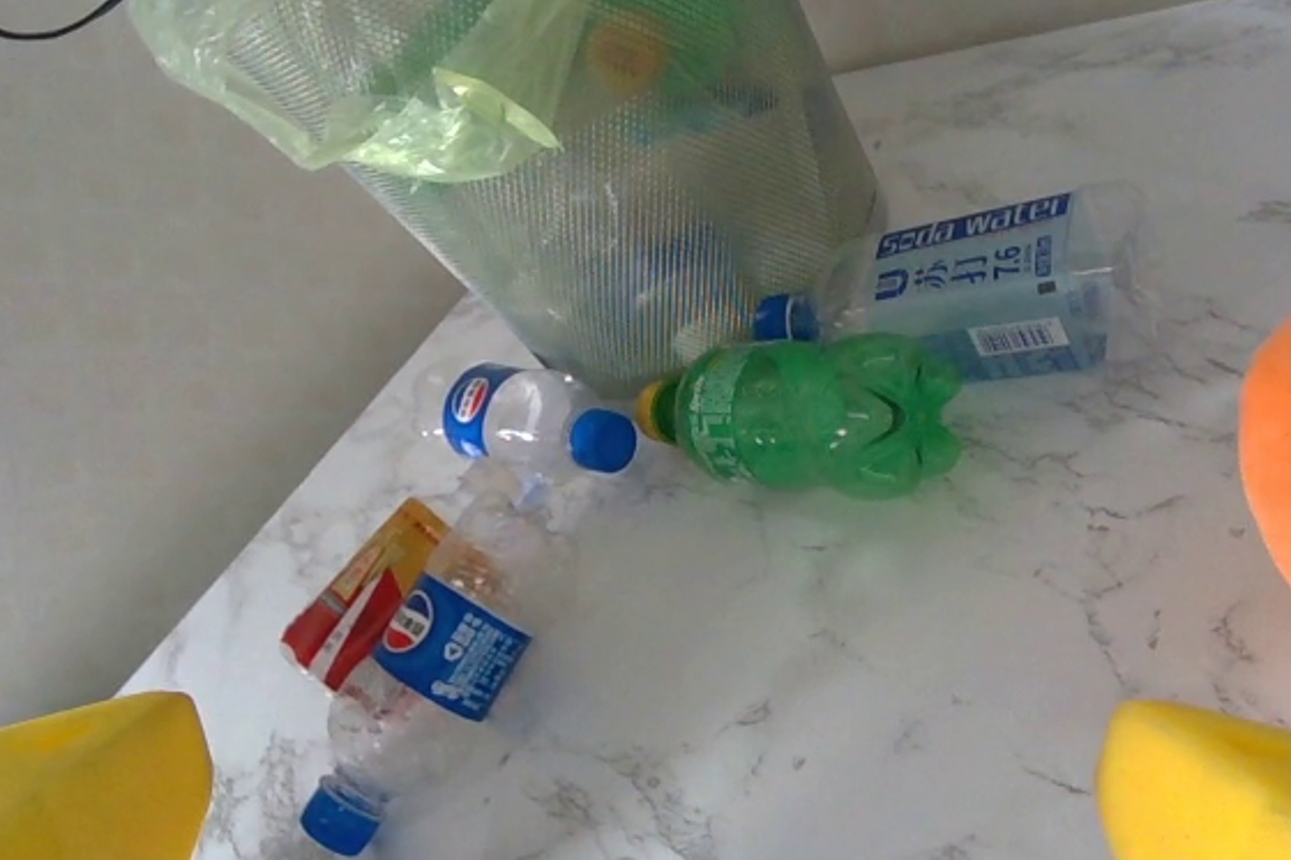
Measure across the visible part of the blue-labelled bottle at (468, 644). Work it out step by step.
True size ≈ 17.0 cm
Opposite edges: (330, 848), (546, 529)
Size in the image = √((546 - 330)² + (848 - 529)²) = 385 px
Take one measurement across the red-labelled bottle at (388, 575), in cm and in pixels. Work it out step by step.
True size ≈ 8.8 cm
Opposite edges: (304, 667), (442, 518)
Size in the image = √((442 - 304)² + (667 - 518)²) = 203 px
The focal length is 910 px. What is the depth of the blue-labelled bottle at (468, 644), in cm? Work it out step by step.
Distance = focal length × true size / size in the image = 910 × 17.0 / 385 = 40.2 cm
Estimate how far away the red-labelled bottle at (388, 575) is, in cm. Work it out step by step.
Distance = focal length × true size / size in the image = 910 × 8.8 / 203 = 39.4 cm
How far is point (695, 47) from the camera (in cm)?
36.2
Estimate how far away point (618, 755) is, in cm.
34.3
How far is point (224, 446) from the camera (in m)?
0.700
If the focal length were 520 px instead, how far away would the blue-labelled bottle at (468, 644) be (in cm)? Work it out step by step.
Distance = focal length × true size / size in the image = 520 × 17.0 / 385 = 23.0 cm
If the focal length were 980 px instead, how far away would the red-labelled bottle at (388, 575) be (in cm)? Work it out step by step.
Distance = focal length × true size / size in the image = 980 × 8.8 / 203 = 42.5 cm
